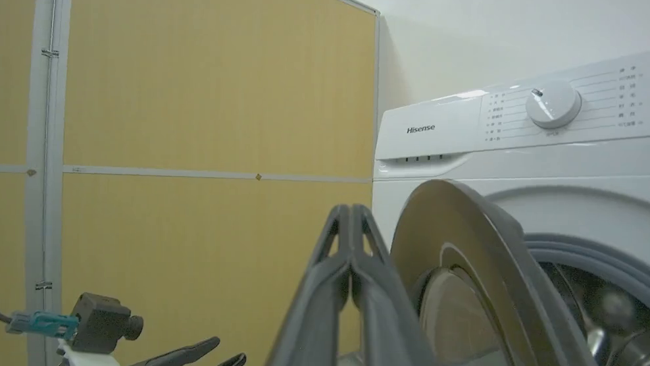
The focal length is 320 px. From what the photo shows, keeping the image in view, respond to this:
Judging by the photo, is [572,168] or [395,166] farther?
[395,166]

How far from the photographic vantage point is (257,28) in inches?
39.11

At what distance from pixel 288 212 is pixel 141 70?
1.835 ft

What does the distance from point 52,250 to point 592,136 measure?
1.006 metres

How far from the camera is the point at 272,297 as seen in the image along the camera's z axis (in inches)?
41.46

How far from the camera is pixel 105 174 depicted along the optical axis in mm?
800

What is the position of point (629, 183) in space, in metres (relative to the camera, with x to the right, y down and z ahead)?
(0.315, 0.000, 0.304)

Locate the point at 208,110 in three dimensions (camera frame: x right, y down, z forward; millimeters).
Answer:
(-320, -200, 922)

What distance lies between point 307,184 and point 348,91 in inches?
14.59

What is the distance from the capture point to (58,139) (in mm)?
745

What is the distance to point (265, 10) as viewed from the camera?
1007 mm

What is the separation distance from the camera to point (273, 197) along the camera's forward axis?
1036mm

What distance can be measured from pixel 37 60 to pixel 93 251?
0.442 meters

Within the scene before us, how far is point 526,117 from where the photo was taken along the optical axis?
393mm

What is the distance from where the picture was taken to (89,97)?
0.777m

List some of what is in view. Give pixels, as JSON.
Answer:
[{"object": "edge-on door", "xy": [452, 225]}]

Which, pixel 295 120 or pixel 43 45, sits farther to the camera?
pixel 295 120

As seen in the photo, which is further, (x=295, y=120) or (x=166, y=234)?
(x=295, y=120)
